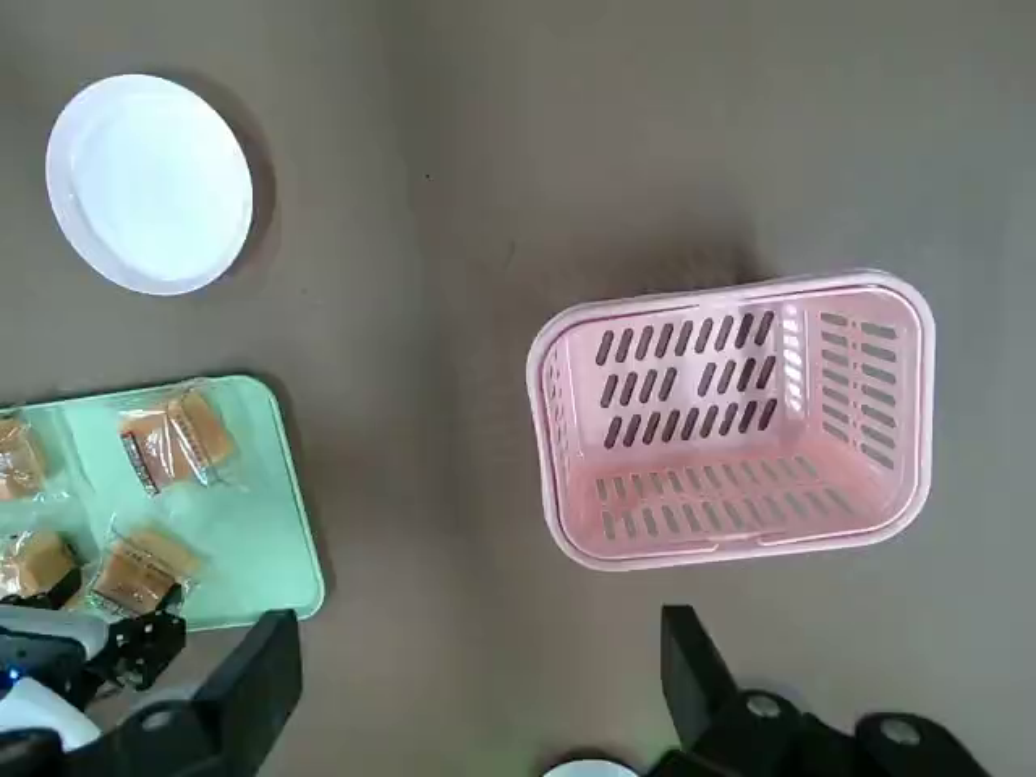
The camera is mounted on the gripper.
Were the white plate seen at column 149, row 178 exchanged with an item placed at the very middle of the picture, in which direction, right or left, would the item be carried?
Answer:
left
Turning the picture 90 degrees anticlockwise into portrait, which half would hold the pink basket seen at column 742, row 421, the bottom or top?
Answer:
top
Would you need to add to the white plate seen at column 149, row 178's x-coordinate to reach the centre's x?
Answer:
yes
